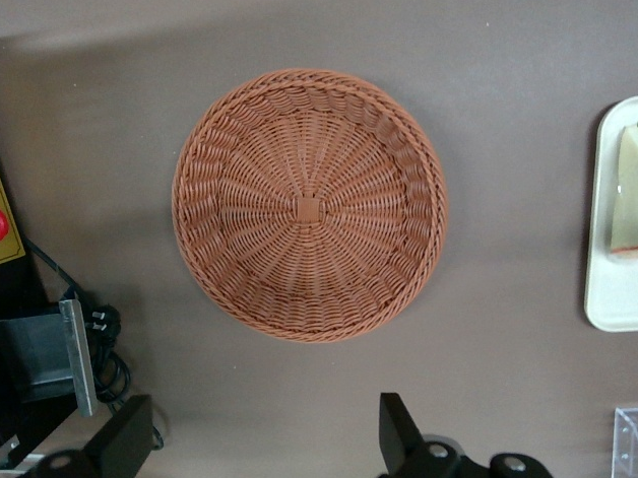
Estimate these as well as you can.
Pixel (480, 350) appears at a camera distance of 19.6 inches.
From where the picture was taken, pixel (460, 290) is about 18.9 inches away.
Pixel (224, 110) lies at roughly 15.6 inches from the camera.
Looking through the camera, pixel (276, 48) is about 17.0 inches away.
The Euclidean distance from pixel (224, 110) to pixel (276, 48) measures 3.9 inches.
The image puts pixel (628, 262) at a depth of 17.7 inches.
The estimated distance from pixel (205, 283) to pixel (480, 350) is 13.8 inches.
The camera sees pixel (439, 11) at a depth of 16.1 inches.
